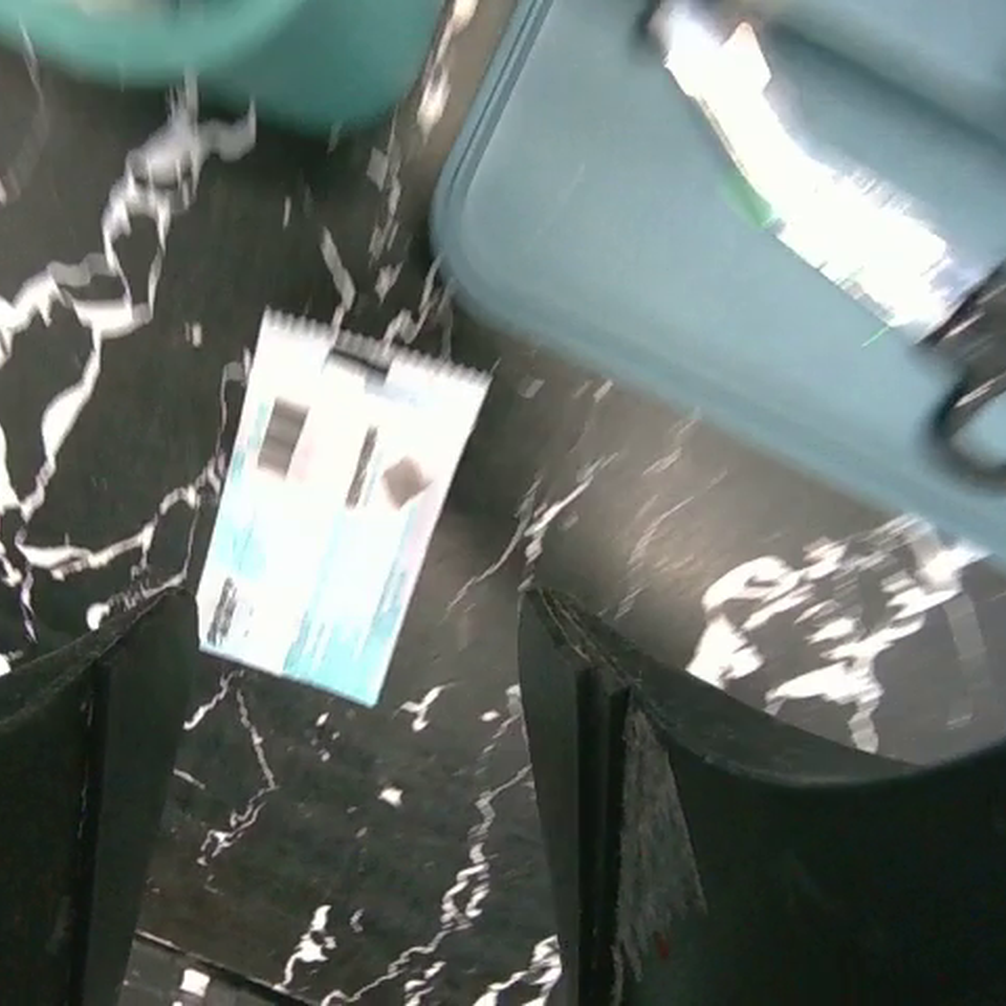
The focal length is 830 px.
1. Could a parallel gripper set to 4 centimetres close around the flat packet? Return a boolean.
False
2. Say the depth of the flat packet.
22.7 centimetres.
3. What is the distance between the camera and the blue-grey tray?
19.7 centimetres.
